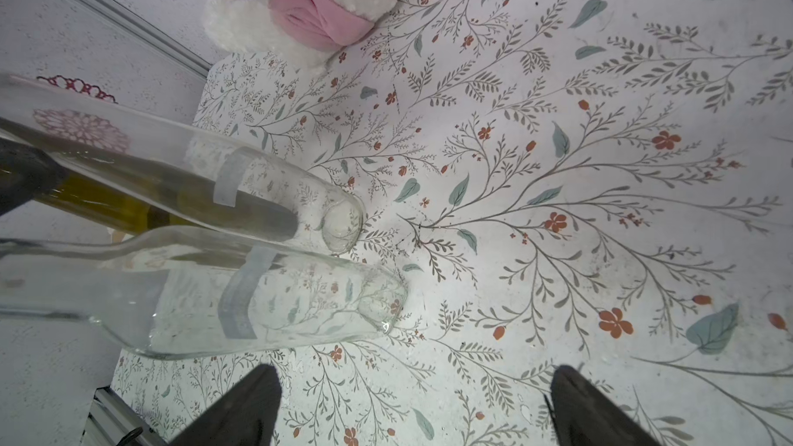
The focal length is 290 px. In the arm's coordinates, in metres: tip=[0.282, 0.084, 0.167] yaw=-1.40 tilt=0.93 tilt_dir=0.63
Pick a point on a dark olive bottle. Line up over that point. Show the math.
Dark olive bottle: pixel (103, 208)
Where the gripper would land: (523, 352)
Offset right in the image ≈ -0.314 m
Offset up in the image ≈ 0.108 m
Image right, in the arm's axes = (cos(yaw), sin(yaw)) = (cos(-1.40), sin(-1.40)) = (0.170, -0.985)
Image up, in the arm's axes = (-sin(yaw), cos(yaw)) = (0.985, 0.170)
Move = offset right * image right + offset up * image up = -0.314 * (0.170, -0.985) + 0.108 * (0.985, 0.170) = (0.053, 0.328) m
Target = tip + move = (0.282, 0.084) + (0.053, 0.328) = (0.335, 0.412) m
Length of the move = sqrt(0.053^2 + 0.328^2) = 0.332 m
Lined up to begin with (within 0.02 m)? 0.332 >= 0.02, so no
